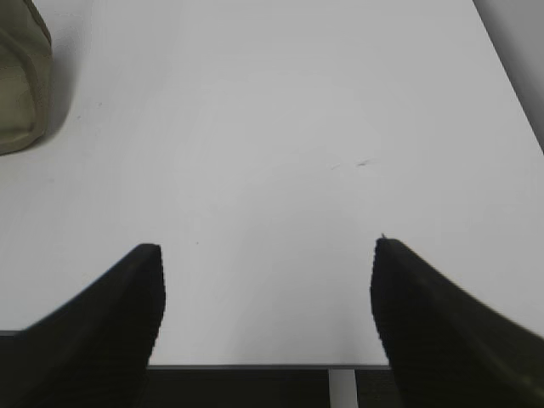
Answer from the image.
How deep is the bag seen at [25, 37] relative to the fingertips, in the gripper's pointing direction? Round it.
0.23 metres more.

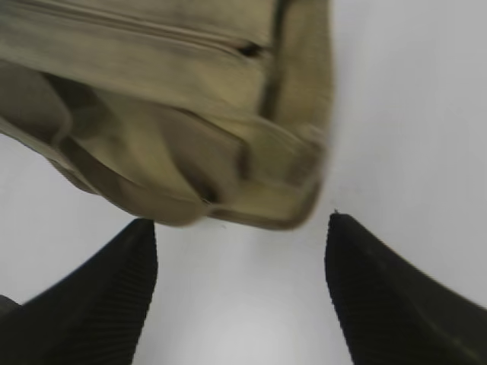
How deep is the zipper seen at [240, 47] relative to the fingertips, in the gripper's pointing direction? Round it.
0.12 metres more.

